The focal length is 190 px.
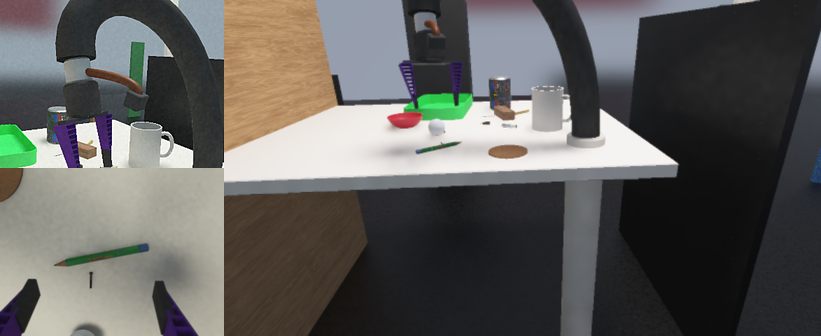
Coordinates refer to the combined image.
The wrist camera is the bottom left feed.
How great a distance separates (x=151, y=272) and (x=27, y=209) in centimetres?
16.3

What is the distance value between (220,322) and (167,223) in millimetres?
165

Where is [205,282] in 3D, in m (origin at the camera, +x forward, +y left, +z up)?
(0.245, -0.121, -0.040)

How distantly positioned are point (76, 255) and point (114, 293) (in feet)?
0.23

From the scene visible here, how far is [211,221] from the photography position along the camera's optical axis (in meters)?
0.22

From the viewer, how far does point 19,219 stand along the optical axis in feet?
0.69

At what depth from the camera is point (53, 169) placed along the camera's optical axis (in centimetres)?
19.7

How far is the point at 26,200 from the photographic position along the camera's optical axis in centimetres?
20.6

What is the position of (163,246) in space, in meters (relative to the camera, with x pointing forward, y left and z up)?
(0.228, -0.062, 0.007)

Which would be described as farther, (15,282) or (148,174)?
(15,282)

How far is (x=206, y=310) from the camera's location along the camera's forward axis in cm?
25.8

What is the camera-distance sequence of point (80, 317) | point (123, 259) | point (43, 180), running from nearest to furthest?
point (43, 180), point (123, 259), point (80, 317)

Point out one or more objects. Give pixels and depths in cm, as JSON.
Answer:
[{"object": "bolt", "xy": [90, 279], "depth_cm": 23.3}, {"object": "pencil", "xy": [104, 255], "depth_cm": 21.9}]

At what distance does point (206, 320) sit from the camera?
26.3 cm

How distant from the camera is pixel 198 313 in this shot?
0.851 ft

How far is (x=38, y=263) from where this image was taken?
0.750 feet

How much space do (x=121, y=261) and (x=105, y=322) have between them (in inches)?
3.55

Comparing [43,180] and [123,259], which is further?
[123,259]
